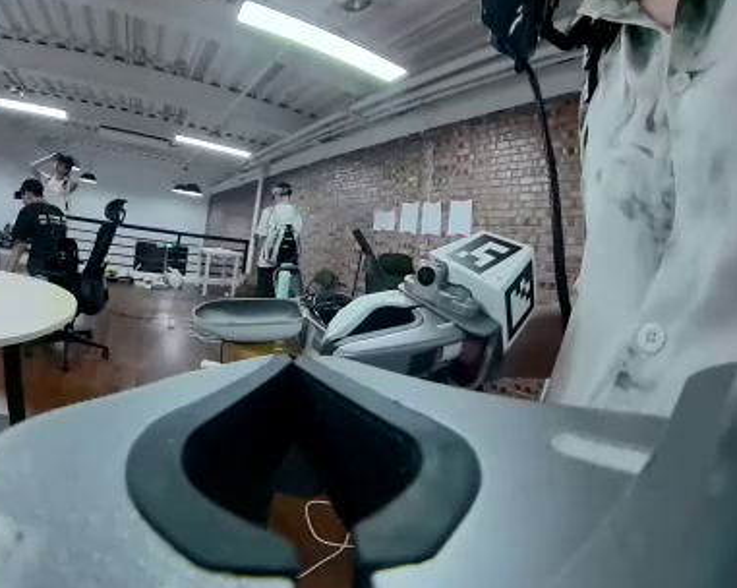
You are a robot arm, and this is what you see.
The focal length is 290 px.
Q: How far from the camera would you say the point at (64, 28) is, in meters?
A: Around 1.01 m.
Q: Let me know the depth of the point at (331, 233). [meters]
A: Somewhere near 3.82 m.
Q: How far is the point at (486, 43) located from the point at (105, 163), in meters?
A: 6.19 m or so.
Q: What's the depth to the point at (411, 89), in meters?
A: Roughly 2.23 m from the viewpoint.
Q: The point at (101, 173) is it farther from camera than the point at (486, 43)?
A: Yes
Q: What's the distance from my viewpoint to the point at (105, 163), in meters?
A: It's 3.57 m away.
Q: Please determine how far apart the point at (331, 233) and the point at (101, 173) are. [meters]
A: Straight line: 4.56 m.
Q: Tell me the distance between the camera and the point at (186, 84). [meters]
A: Roughly 2.43 m.
